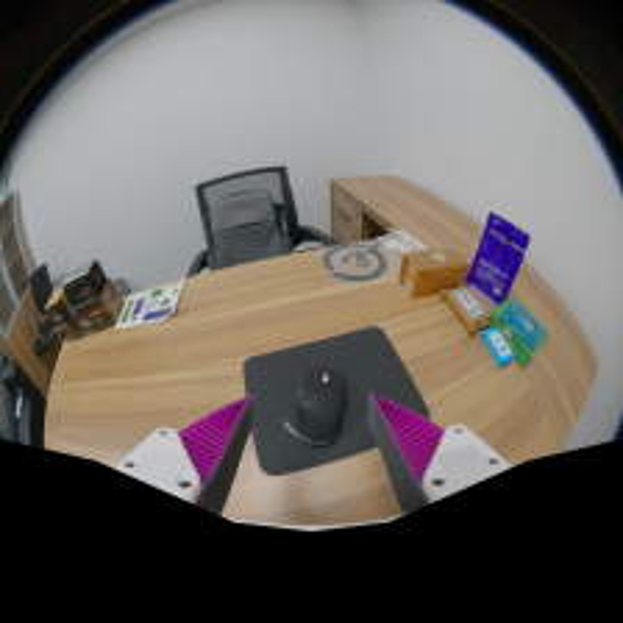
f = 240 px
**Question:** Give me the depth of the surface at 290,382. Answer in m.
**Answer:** Estimated at 0.366 meters.

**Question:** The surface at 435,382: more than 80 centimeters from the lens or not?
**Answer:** No

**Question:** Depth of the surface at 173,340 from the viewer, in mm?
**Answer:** Depth: 439 millimeters.

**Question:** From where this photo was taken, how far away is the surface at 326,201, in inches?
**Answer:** Looks like 64.7 inches.

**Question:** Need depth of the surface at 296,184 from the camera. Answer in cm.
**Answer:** The depth is 151.2 centimeters.

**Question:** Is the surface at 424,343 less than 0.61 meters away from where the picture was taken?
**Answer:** Yes

